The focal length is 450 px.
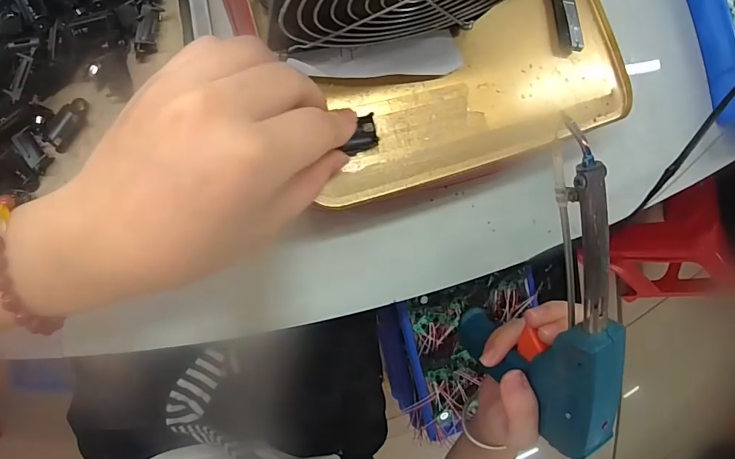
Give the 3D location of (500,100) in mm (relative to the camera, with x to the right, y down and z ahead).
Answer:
(78, -69, 239)

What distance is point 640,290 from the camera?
1246mm

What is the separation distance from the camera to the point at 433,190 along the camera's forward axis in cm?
29.5

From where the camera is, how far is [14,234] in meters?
0.131

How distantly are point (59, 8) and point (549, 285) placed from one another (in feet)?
4.087

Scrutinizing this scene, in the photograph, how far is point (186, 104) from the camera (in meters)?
0.122

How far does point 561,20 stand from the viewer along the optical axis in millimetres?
251

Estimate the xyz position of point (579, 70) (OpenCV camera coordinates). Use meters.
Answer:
(0.143, -0.093, 0.255)

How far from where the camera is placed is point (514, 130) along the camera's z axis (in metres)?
0.241

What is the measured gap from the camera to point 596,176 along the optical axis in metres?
0.177

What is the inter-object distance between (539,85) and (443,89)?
0.066 metres

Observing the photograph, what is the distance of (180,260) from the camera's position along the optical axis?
0.141 metres

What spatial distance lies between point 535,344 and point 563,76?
0.159 m

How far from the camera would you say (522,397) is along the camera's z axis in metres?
0.243

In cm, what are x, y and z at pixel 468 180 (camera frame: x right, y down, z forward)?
(7.0, -3.2, 30.4)

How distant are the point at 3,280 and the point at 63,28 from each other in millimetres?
166
